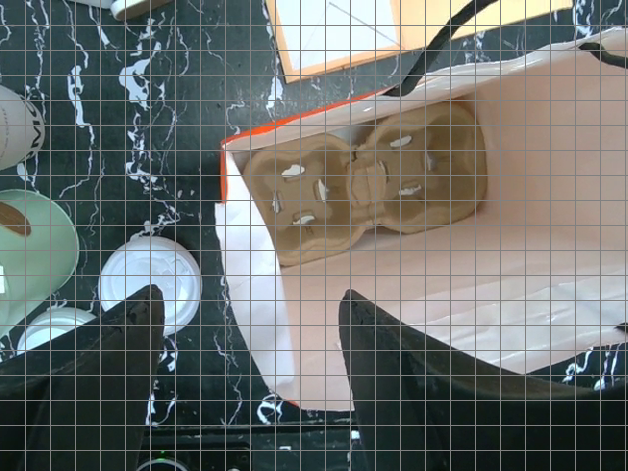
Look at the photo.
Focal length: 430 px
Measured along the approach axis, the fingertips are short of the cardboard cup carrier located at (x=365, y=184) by 195 millimetres.
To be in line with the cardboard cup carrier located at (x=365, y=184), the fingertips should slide 96 millimetres to the right.
